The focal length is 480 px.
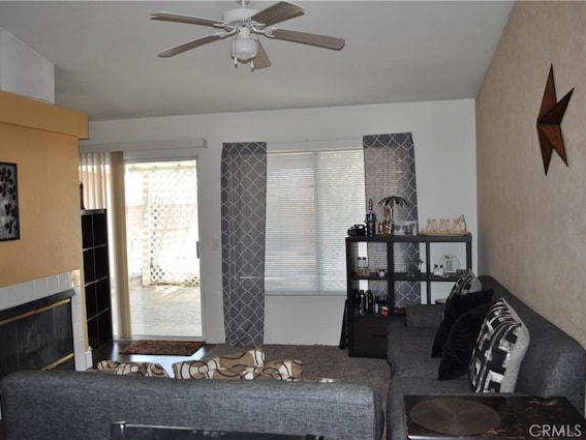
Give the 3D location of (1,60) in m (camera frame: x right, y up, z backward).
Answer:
(-2.05, 1.12, -3.43)

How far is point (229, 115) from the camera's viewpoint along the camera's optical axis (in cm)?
525

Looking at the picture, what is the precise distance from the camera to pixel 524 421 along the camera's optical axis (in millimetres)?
1719

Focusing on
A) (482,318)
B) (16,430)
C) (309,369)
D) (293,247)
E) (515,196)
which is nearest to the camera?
(16,430)

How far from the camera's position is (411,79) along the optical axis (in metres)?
4.28

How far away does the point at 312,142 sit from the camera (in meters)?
5.07

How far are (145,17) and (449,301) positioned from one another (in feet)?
9.35

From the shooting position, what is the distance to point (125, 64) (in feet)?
13.2

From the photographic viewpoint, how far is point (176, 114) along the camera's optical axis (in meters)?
5.31

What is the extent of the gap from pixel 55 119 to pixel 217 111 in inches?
69.0

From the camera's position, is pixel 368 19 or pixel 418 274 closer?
pixel 368 19

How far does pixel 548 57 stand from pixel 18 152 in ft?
11.9

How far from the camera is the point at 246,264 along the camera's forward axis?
522 cm

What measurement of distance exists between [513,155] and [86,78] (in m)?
3.56

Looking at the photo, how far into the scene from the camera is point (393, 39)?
3.59 meters

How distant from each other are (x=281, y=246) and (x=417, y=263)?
4.75 feet

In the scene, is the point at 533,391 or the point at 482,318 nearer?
the point at 533,391

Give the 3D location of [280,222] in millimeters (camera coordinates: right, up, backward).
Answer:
(-133, -23, -5234)

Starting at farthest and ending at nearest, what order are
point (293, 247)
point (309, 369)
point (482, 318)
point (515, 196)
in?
point (293, 247) > point (309, 369) > point (515, 196) > point (482, 318)

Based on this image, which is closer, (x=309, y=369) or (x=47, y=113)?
(x=47, y=113)

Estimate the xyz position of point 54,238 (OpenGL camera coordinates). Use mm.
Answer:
(-2004, -156, -4089)

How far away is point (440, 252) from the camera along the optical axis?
193 inches

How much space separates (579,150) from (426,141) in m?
2.86
